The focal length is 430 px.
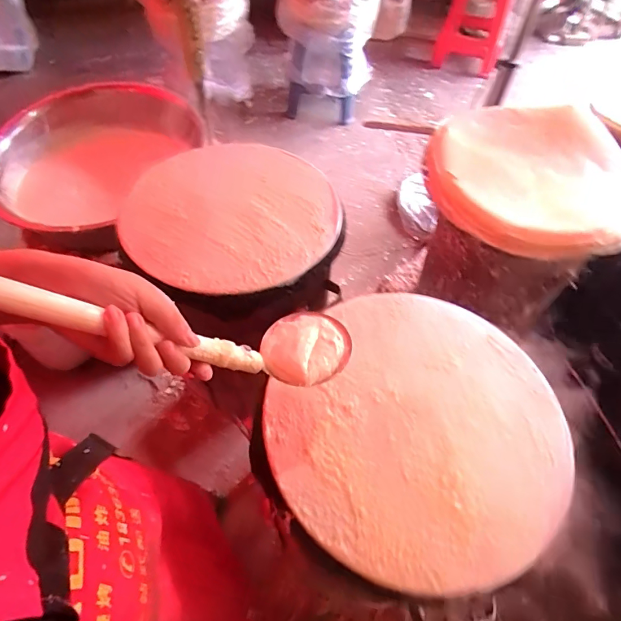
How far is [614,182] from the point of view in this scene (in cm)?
80.1

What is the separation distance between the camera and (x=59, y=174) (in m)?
1.13

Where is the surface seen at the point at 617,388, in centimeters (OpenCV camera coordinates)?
(67.3, 17.1, 95.2)

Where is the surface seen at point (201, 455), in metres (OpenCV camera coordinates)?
(-0.329, 0.438, 1.316)

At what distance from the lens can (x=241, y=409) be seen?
3.235ft

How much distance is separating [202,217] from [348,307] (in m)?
0.29

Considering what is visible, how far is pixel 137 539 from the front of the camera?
1.345 ft

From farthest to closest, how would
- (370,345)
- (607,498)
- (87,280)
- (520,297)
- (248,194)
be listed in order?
(607,498)
(520,297)
(248,194)
(370,345)
(87,280)

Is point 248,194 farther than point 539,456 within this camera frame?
Yes

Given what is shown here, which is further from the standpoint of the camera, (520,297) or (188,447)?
(188,447)

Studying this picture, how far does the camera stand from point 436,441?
1.701ft

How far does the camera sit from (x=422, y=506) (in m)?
0.48

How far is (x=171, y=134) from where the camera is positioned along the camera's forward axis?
1.14m

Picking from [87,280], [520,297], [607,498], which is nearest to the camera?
[87,280]

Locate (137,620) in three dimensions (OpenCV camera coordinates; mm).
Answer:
(-148, 265, 372)

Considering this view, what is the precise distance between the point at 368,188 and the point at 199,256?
1.47 m

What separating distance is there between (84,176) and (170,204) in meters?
0.54

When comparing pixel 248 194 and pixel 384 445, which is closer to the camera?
pixel 384 445

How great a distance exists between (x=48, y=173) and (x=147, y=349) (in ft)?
3.45

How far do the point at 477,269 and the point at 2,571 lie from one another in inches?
30.86

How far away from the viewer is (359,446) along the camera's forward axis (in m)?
0.52

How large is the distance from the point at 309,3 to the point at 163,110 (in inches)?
40.96

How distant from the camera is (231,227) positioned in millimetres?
718
